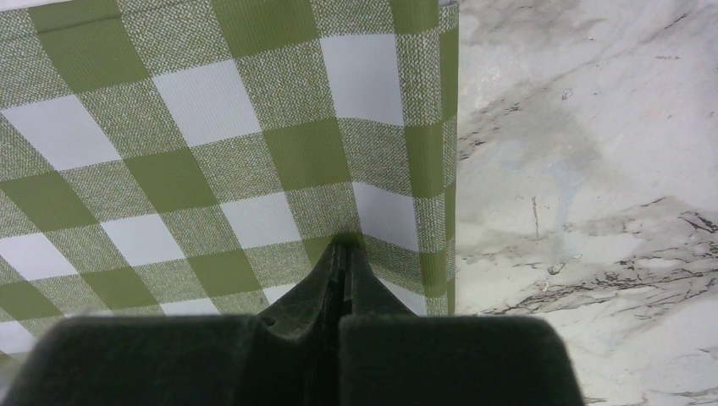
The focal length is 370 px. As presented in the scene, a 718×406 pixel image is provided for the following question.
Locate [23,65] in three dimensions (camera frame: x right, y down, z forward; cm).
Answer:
(-9.7, -4.0, 10.4)

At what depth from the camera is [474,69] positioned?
0.109 meters

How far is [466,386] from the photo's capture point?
0.029m

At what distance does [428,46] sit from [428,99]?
0.014m

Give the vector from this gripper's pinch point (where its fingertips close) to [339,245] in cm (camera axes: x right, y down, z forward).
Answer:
(-0.3, -0.4, -1.2)

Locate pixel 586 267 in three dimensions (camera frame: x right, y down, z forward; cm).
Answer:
(9.9, 2.8, 16.1)

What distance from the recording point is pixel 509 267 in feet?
0.526

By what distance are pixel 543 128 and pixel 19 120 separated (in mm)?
168

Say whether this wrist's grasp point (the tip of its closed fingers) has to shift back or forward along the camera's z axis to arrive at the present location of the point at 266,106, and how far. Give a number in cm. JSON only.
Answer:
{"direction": "back", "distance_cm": 3.6}

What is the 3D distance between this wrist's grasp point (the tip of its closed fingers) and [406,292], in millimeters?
31

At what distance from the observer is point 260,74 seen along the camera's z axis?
0.107 m

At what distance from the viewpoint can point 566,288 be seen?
16.9cm

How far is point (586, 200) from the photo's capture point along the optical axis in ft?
0.455

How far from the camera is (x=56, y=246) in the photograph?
14.7cm

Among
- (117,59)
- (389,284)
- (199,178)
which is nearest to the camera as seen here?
(117,59)

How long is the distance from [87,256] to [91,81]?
0.080m

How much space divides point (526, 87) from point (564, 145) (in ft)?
0.088

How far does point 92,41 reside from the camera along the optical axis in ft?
0.329

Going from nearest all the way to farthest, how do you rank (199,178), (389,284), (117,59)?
(117,59), (199,178), (389,284)

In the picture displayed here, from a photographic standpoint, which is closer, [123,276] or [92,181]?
[92,181]

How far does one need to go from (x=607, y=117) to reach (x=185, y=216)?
0.152 meters

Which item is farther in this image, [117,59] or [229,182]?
[229,182]

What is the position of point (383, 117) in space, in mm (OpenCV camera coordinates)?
(7, -26, 111)

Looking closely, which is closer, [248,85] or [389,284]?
[248,85]

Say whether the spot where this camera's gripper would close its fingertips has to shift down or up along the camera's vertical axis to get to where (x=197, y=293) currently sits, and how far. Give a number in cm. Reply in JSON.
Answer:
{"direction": "down", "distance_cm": 2.1}

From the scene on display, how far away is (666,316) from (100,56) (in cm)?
26.0

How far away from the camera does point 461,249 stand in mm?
154
